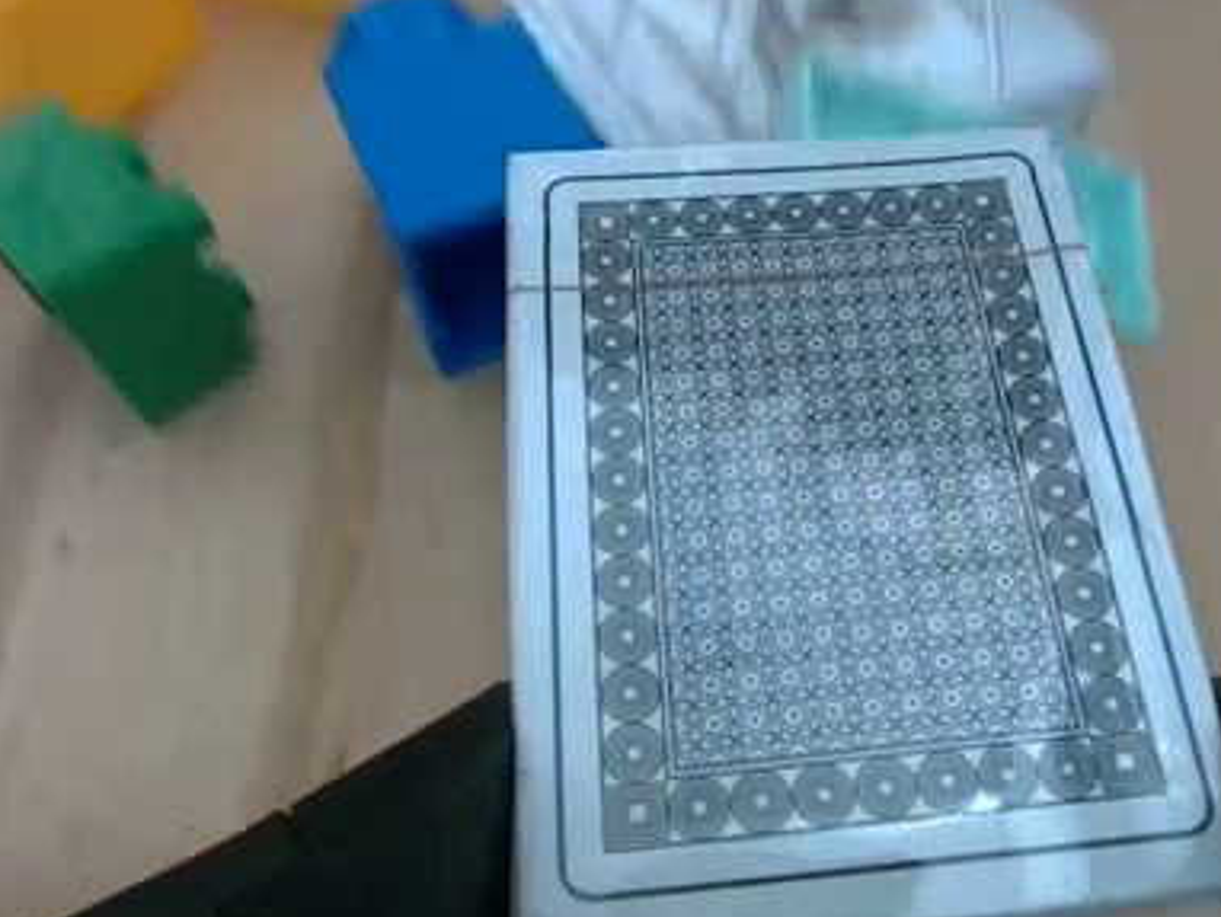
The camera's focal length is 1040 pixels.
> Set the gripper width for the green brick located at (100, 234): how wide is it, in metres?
Around 0.023 m, I'd say.
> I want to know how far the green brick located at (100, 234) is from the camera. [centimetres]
Roughly 13.4 cm.
